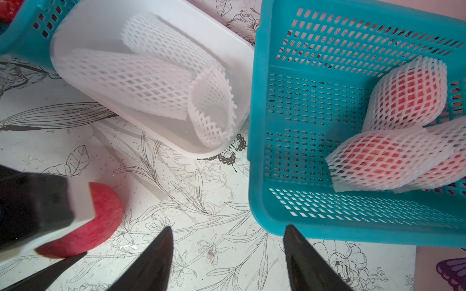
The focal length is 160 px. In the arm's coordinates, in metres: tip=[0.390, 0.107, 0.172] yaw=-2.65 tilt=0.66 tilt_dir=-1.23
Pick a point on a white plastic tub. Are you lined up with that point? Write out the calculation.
White plastic tub: pixel (91, 27)
Where the gripper would land if lowered straight down: (217, 198)
Error right in the image ≈ -0.175 m
Error up in the image ≈ 0.211 m
Image right, in the arm's axes = (cos(yaw), sin(yaw)) = (cos(-2.65), sin(-2.65)) = (-0.882, -0.472)
Image up, in the arm's axes = (-sin(yaw), cos(yaw)) = (0.472, -0.882)
Move = error right × image right + error up × image up = -0.175 × (-0.882, -0.472) + 0.211 × (0.472, -0.882) = (0.254, -0.104) m
New position = tip + move = (0.390, 0.107) + (0.254, -0.104) = (0.644, 0.003) m
Length of the move = √(0.254² + (-0.104)²) = 0.274 m
Lined up (within 0.02 m)? 0.274 ≥ 0.02, so no
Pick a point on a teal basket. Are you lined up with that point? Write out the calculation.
Teal basket: pixel (329, 45)
Where the gripper would land if lowered straight down: (217, 198)
Error right in the image ≈ 0.161 m
Error up in the image ≈ 0.214 m
Image right, in the arm's axes = (cos(yaw), sin(yaw)) = (cos(-2.65), sin(-2.65)) = (-0.882, -0.472)
Image up, in the arm's axes = (-sin(yaw), cos(yaw)) = (0.472, -0.882)
Move = error right × image right + error up × image up = 0.161 × (-0.882, -0.472) + 0.214 × (0.472, -0.882) = (-0.041, -0.265) m
New position = tip + move = (0.390, 0.107) + (-0.041, -0.265) = (0.349, -0.158) m
Length of the move = √((-0.041)² + (-0.265)²) = 0.268 m
Lined up (within 0.02 m)? 0.268 ≥ 0.02, so no
